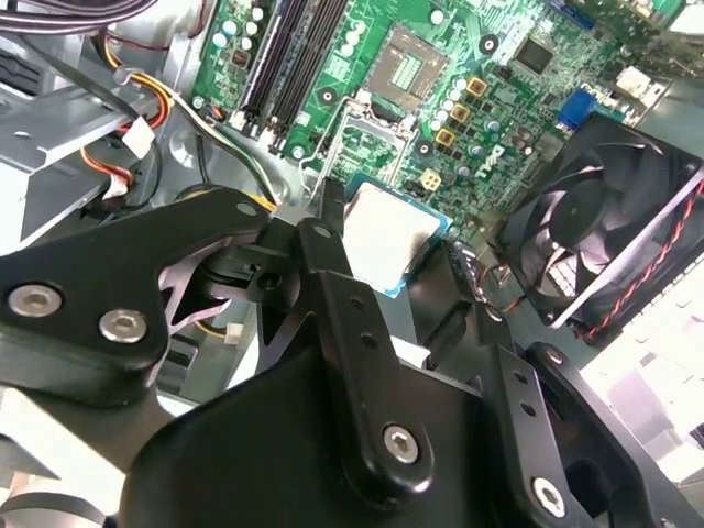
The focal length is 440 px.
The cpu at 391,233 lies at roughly 15 cm from the camera.
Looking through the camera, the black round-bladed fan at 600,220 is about 21 cm away.
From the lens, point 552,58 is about 27 cm away.
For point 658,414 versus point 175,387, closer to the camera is point 175,387.
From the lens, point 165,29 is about 28 cm away.
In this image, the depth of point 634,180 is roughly 20 cm.
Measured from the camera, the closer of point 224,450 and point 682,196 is point 224,450.
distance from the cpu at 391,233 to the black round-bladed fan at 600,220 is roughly 12 cm
